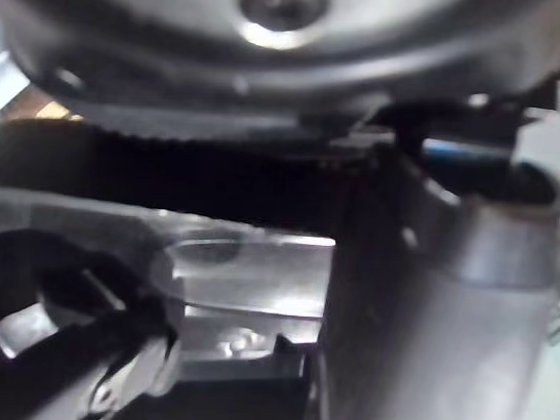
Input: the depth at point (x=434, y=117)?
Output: about 5.0 cm
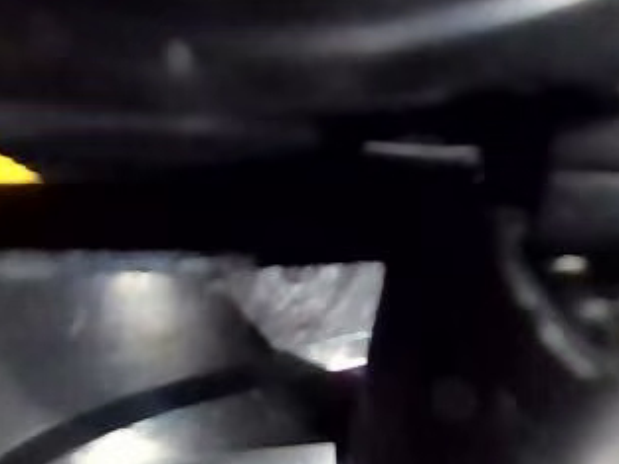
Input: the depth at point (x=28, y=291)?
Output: about 7.0 cm
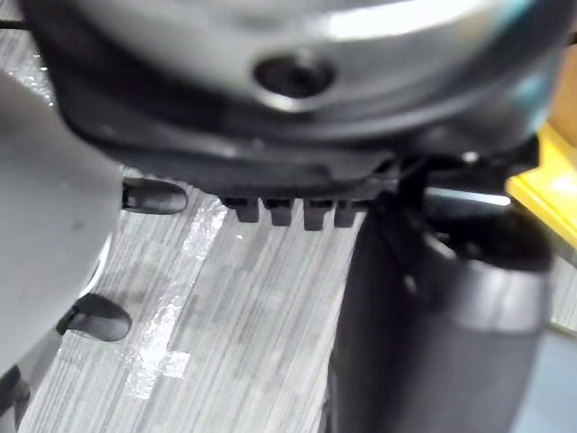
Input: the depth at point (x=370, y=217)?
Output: about 6.4 cm
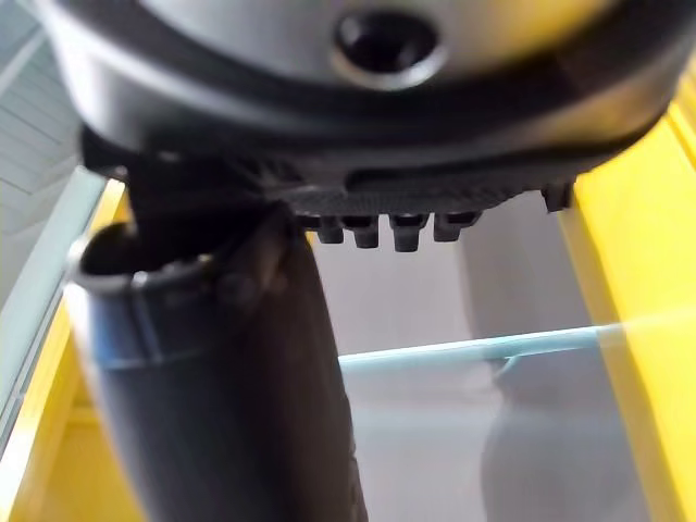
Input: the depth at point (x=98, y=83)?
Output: about 5.1 cm
